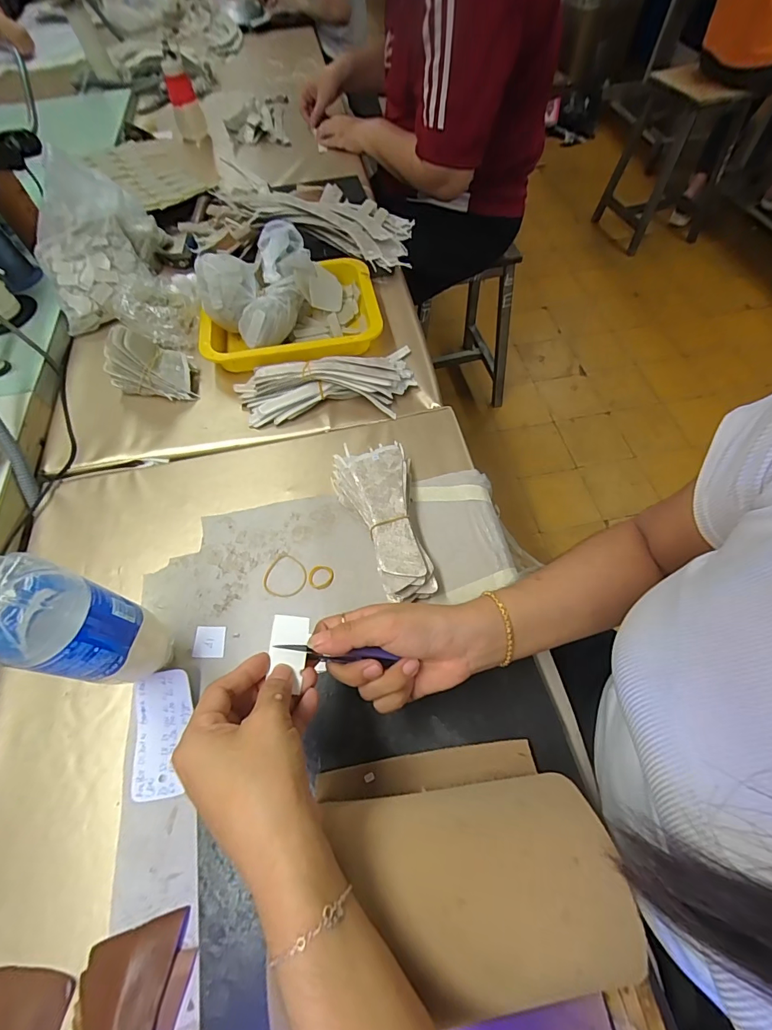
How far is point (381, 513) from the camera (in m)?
0.455
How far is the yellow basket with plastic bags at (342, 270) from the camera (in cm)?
62.7
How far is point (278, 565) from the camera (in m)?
0.456
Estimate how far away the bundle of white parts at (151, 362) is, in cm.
57.7
